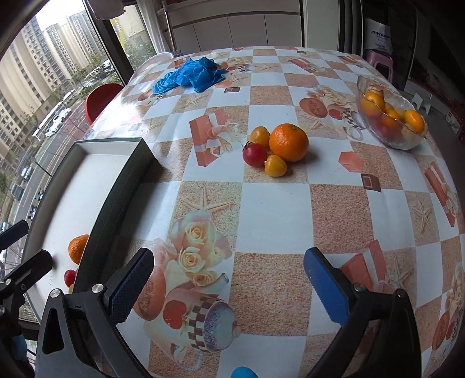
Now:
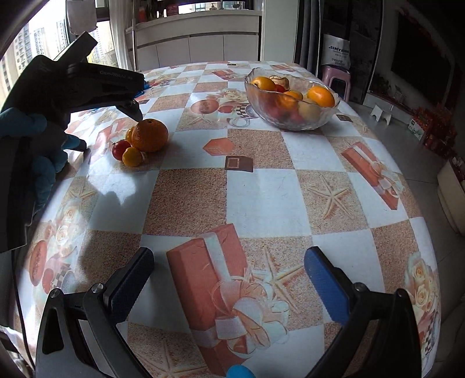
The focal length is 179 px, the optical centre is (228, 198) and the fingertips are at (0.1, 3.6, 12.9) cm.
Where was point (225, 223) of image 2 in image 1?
[373, 239]
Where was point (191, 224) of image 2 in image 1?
[353, 242]
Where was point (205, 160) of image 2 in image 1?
[346, 177]
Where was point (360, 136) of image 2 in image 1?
[433, 156]
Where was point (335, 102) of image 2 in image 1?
[424, 127]
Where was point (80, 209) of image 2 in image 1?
[213, 226]
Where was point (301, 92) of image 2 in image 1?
[398, 111]
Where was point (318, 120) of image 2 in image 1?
[412, 140]
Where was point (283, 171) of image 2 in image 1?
[397, 192]
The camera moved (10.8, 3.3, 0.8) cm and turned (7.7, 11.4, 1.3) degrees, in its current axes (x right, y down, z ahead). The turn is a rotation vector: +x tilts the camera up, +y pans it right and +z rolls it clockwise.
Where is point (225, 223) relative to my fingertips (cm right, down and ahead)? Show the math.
Match in image 1: (373, 239)
Lens distortion: too large to triangulate
Depth by eye ≈ 12.7 cm
Right of the camera = (x - centre x) · depth / focal length = (225 - 228) · 12.7 / 179 = -0.2 cm
Down from the camera = (y - centre y) · depth / focal length = (223 - 198) · 12.7 / 179 = 1.8 cm
Offset = (right, down, depth) - fingertips = (-0.2, 1.8, 12.7) - (0.1, 3.6, 12.9) = (-0.3, -1.8, -0.2) cm
Between the fingers? no
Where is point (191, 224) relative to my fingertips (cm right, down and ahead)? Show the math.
Match in image 1: (353, 242)
Lens distortion: too large to triangulate
Depth by eye ≈ 12.6 cm
Right of the camera = (x - centre x) · depth / focal length = (191 - 228) · 12.6 / 179 = -2.6 cm
Down from the camera = (y - centre y) · depth / focal length = (224 - 198) · 12.6 / 179 = 1.8 cm
Offset = (right, down, depth) - fingertips = (-2.6, 1.8, 12.6) - (0.1, 3.6, 12.9) = (-2.7, -1.8, -0.3) cm
Between the fingers? maybe
